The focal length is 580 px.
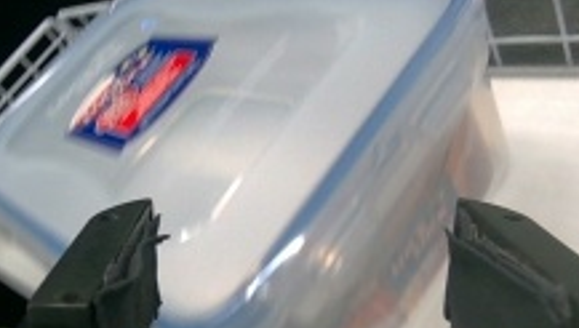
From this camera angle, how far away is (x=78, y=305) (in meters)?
0.069

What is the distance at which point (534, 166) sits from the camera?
1.400ft

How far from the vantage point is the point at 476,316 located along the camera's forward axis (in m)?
0.095

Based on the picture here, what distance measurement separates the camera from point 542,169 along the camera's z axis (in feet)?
1.387

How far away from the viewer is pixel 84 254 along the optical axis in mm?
82

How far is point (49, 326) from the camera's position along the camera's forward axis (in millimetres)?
69

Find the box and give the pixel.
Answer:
[278,142]

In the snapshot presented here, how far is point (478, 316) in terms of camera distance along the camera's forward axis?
94 mm

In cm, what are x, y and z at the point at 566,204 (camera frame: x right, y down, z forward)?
(18.5, 2.7, 39.7)

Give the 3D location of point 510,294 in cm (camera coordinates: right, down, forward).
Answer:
(3.2, 1.9, 8.5)

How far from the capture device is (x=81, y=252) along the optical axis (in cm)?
8.3
